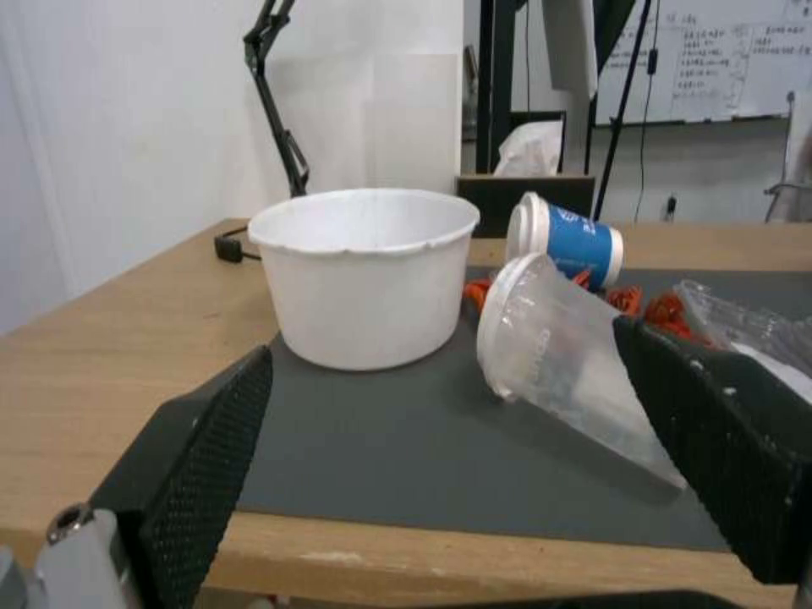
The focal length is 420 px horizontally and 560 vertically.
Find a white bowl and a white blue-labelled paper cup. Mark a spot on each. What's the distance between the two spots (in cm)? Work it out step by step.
White bowl: pixel (364, 271), depth ≈ 32.3 cm
White blue-labelled paper cup: pixel (565, 241), depth ≈ 46.8 cm
Gap in the image plane ≈ 21.6 cm
Depth gap = 46.8 - 32.3 = 14.5 cm
Distance = √(gap in the image plane² + depth gap²) = √(21.6² + 14.5²) = 26.0 cm
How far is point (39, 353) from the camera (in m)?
0.418
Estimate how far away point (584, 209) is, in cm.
69.5
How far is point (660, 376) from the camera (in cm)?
9.8
